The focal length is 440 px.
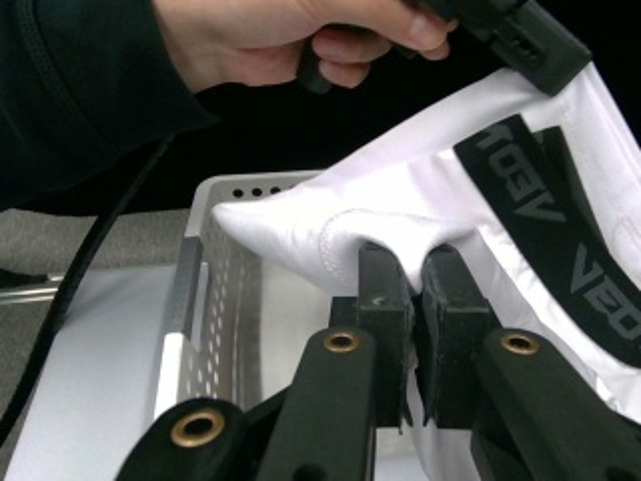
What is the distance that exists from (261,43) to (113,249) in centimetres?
124.4

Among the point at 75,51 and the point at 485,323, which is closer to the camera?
the point at 485,323

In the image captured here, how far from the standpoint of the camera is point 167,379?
0.762 feet

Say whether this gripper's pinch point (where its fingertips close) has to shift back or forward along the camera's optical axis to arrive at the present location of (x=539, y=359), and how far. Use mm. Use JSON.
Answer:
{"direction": "back", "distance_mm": 49}

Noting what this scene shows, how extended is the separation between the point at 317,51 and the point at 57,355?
0.949ft

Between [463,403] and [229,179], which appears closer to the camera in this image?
[463,403]

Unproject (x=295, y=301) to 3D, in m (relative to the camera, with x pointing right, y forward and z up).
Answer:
(-0.019, 0.357, -0.049)

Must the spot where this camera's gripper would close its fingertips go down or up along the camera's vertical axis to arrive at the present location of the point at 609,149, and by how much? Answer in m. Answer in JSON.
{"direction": "up", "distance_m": 0.050}

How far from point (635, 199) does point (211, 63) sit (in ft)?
0.752

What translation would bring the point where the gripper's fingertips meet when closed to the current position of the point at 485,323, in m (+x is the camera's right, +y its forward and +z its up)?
(0.009, -0.039, -0.008)

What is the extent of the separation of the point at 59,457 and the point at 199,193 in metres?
0.194

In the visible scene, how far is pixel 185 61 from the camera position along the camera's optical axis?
0.244 metres

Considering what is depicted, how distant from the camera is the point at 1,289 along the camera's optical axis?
1.266 metres

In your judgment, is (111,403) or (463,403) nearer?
(463,403)

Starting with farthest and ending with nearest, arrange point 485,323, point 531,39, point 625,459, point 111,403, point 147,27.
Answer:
1. point 111,403
2. point 147,27
3. point 531,39
4. point 485,323
5. point 625,459

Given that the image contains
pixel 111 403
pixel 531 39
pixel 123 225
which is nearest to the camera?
pixel 531 39

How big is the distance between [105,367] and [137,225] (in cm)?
114.0

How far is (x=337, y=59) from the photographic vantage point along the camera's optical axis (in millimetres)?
236

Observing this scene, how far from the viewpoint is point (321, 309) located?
1.149 feet

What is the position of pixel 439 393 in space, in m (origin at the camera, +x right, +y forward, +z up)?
(0.021, 0.075, -0.027)

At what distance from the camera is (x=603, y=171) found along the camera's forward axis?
0.195 metres

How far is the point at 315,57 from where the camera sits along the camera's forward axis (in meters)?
0.247

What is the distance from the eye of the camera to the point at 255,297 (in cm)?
36.3

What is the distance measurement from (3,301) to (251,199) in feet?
3.987

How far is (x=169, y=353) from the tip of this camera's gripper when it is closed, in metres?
0.175

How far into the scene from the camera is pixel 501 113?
20.2 cm

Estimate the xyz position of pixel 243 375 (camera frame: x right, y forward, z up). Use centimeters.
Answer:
(-5.4, 31.8, -9.7)
